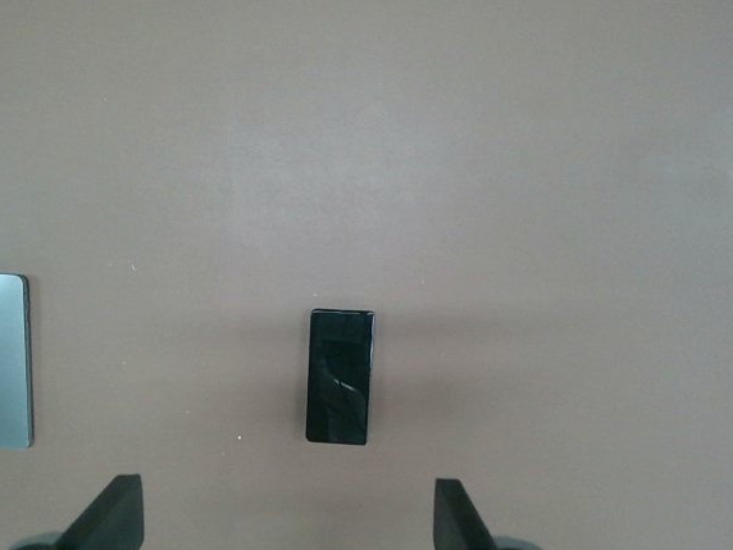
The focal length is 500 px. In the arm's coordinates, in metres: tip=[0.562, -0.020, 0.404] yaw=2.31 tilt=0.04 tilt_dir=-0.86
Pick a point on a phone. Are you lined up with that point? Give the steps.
Phone: at (341, 339)
Spot straight below the gripper: (327, 321)
Gap right in the image ≈ 0.016 m
Gap up in the image ≈ -0.020 m
Image right, in the arm's axes = (cos(yaw), sin(yaw)) = (cos(2.31), sin(2.31)) = (-0.674, 0.739)
Image up, in the arm's axes = (-sin(yaw), cos(yaw)) = (-0.739, -0.674)
Move = gap right × image right + gap up × image up = 0.016 × (-0.674, 0.739) + (-0.020) × (-0.739, -0.674) = (0.004, 0.025) m
Target = tip + move = (0.562, -0.020) + (0.004, 0.025) = (0.566, 0.005) m
Length of the move = √(0.004² + 0.025²) = 0.025 m
Lined up (within 0.02 m)? 0.025 ≥ 0.02, so no
